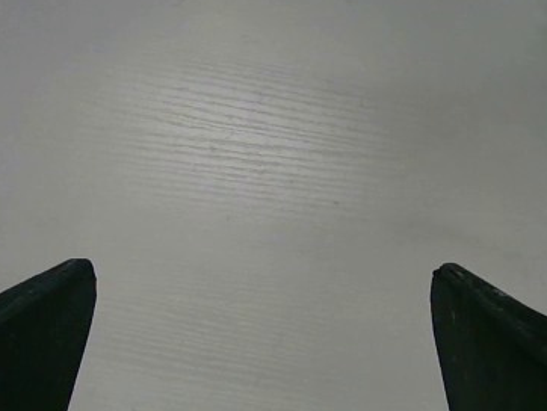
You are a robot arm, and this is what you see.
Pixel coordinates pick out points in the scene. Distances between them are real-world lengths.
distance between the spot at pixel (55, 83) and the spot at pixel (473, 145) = 24.4 centimeters
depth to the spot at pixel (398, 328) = 31.8 centimeters
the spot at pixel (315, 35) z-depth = 34.7 centimeters
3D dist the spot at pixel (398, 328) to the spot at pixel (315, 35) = 17.4 centimeters
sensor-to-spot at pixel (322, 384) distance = 31.3 centimeters
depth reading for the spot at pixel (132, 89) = 34.2 centimeters
